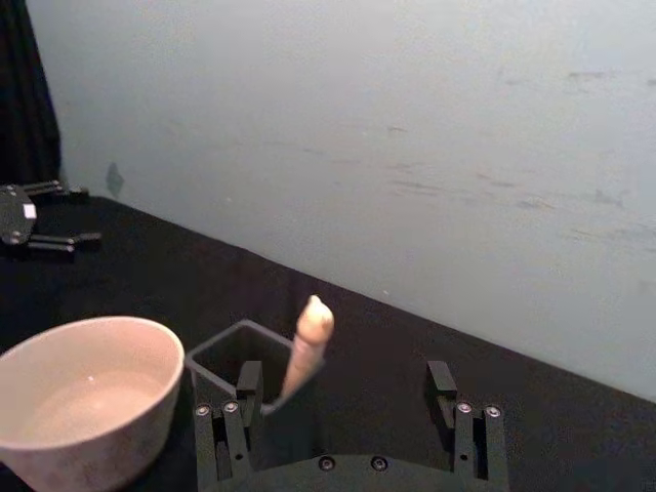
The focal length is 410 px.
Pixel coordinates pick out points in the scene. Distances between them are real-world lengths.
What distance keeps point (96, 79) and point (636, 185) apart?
851 mm

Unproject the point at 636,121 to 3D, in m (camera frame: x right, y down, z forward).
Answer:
(0.261, -0.105, 0.336)

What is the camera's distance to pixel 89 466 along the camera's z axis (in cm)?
24.0

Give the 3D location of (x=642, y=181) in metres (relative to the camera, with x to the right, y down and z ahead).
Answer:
(0.274, -0.056, 0.346)

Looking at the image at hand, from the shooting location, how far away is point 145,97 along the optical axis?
0.69m

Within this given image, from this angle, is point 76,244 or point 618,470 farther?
point 76,244

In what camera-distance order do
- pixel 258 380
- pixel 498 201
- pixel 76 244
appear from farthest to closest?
1. pixel 498 201
2. pixel 76 244
3. pixel 258 380

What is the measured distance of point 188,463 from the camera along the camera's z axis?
29.5cm

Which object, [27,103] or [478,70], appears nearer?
[478,70]

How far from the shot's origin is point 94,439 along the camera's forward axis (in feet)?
0.76

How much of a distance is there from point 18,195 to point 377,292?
413mm

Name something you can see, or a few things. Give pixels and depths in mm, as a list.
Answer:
- cup [103, 457]: 242 mm
- holder [219, 354]: 242 mm
- spoon [308, 343]: 208 mm

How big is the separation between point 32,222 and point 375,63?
382 mm

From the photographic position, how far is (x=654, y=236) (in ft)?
1.16

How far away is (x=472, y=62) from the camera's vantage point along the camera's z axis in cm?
39.2

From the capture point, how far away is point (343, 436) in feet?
1.10

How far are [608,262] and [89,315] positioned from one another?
0.55 meters

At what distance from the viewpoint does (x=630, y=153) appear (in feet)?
1.13
